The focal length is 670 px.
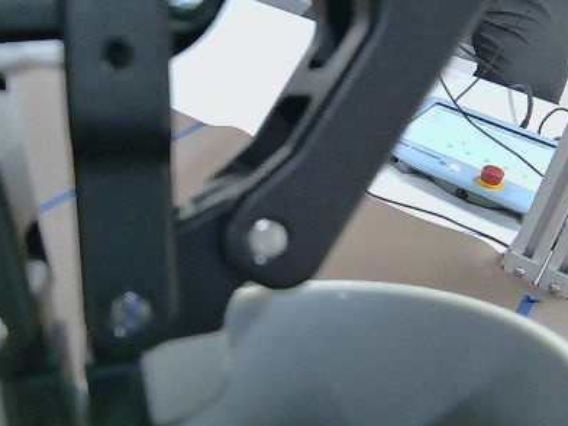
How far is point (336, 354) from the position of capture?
154 mm

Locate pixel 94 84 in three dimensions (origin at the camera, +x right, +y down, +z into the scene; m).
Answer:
(-0.023, -0.016, 0.082)

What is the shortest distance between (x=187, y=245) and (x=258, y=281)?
0.039 ft

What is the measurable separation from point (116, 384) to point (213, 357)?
14mm

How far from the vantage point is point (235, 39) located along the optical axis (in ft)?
4.262

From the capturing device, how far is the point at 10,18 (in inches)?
3.19

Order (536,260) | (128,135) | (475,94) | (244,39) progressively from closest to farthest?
(128,135)
(536,260)
(475,94)
(244,39)

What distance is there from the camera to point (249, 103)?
1079mm

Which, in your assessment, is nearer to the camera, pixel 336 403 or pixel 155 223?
pixel 155 223

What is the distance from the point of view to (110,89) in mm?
82

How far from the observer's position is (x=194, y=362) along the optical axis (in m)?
0.098

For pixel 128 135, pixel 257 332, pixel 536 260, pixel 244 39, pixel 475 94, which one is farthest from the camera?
pixel 244 39

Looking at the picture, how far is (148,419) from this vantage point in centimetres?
9.7

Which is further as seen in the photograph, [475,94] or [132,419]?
[475,94]

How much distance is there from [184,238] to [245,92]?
1039mm

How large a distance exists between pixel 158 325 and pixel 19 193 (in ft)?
0.086

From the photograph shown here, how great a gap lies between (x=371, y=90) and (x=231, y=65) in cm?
113.3

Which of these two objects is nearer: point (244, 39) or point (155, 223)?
point (155, 223)

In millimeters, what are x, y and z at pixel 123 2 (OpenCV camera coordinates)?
(-19, -25, 80)

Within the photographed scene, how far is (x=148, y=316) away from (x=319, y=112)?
0.122 feet

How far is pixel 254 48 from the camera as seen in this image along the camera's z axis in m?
1.271

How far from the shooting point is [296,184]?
0.309 feet

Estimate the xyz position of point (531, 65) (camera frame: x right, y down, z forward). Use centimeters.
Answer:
(49.4, -29.4, 135.6)
